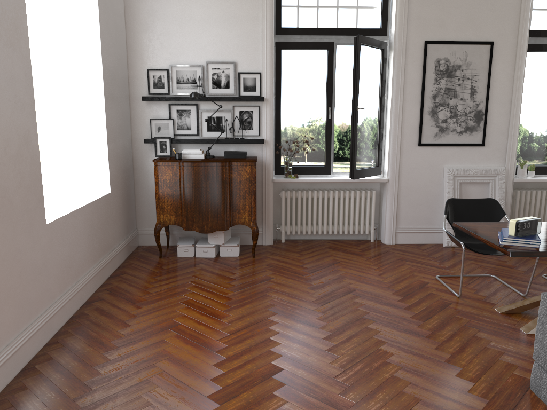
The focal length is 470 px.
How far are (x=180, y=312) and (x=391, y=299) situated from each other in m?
1.97

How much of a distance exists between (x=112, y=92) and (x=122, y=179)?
3.36ft

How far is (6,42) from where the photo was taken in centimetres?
306

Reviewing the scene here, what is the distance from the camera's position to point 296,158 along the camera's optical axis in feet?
21.4

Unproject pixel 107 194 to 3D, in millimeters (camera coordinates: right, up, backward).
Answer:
(-1801, 230, -5126)

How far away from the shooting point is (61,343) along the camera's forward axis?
11.8 feet

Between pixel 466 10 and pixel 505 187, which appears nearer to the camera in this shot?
pixel 466 10

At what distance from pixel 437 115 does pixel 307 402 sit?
4562 millimetres

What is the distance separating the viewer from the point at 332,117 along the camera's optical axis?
6.42m

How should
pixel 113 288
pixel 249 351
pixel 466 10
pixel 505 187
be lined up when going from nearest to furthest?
pixel 249 351 → pixel 113 288 → pixel 466 10 → pixel 505 187

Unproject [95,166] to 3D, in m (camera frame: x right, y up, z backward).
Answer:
(-1.94, 0.54, -5.18)

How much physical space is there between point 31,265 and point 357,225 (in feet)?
14.1

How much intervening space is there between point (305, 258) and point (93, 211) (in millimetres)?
2522

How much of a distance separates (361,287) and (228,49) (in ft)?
11.1

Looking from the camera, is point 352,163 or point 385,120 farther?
point 385,120

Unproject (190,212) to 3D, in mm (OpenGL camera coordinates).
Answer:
(-982, 31, -5634)

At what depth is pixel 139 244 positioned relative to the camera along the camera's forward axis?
6.40 meters

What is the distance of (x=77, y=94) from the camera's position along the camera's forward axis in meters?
5.02

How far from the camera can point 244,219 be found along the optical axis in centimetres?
573

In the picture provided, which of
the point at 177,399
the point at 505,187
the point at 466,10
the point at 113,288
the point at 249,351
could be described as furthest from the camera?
the point at 505,187

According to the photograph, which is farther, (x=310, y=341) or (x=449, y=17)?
(x=449, y=17)

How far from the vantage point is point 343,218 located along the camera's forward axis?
674cm

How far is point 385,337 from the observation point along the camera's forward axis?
12.2 feet
